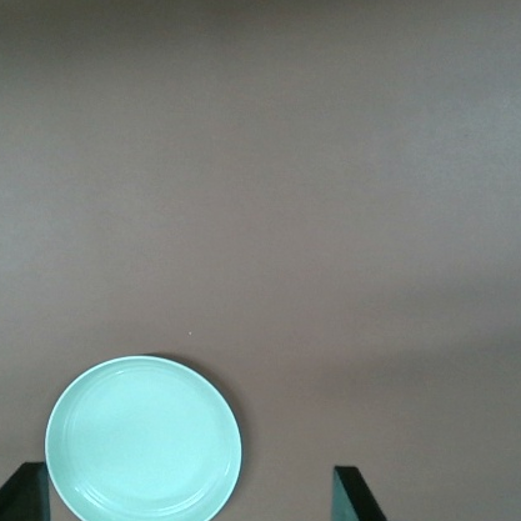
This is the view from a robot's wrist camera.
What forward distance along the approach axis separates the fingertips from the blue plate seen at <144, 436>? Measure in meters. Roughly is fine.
0.33 m
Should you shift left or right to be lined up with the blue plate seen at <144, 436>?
left
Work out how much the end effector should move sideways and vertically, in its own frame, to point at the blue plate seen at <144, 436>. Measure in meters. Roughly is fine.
0.07 m left; 0.12 m down
